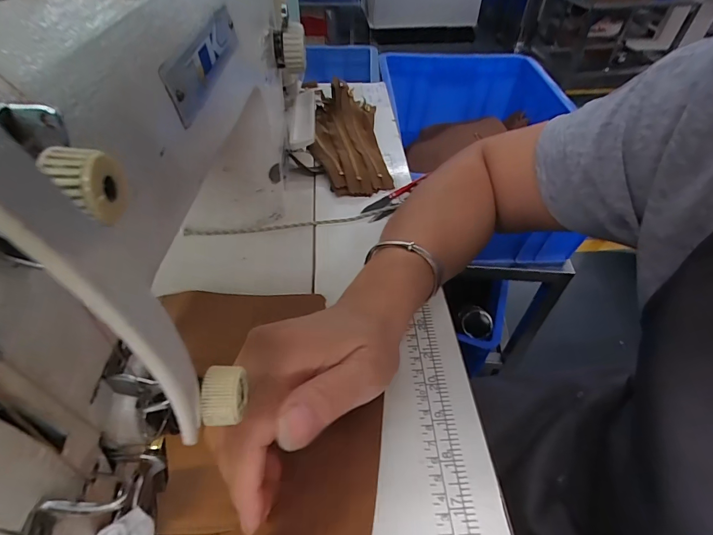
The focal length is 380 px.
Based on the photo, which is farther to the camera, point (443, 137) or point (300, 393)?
point (443, 137)

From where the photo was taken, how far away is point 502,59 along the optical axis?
2.844 feet

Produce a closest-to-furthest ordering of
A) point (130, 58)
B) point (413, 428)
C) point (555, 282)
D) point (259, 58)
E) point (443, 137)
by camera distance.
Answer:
point (130, 58) → point (413, 428) → point (259, 58) → point (555, 282) → point (443, 137)

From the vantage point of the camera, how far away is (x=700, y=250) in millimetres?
218

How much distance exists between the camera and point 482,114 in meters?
0.914

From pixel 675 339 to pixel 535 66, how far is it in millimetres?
829

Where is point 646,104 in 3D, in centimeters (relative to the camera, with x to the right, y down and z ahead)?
(18.5, -10.4, 24.7)

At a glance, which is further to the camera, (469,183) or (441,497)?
(469,183)

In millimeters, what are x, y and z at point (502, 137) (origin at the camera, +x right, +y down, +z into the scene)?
(133, -118, 350)

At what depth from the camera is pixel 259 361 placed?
0.606 feet

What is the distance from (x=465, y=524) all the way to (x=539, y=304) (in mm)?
666

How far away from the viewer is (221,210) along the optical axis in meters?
0.355

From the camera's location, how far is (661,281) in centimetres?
26.3

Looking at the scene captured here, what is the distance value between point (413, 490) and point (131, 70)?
246 millimetres

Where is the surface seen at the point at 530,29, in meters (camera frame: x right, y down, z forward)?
(1.037, -1.418, 2.309)

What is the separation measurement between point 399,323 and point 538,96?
852 mm

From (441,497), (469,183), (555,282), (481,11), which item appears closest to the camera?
(441,497)

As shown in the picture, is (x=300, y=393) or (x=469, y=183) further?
(x=469, y=183)

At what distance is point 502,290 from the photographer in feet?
2.600

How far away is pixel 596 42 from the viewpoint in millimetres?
1994

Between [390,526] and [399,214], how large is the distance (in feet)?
0.723

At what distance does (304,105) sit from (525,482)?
1.463 ft

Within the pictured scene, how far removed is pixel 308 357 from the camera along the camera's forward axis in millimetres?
185
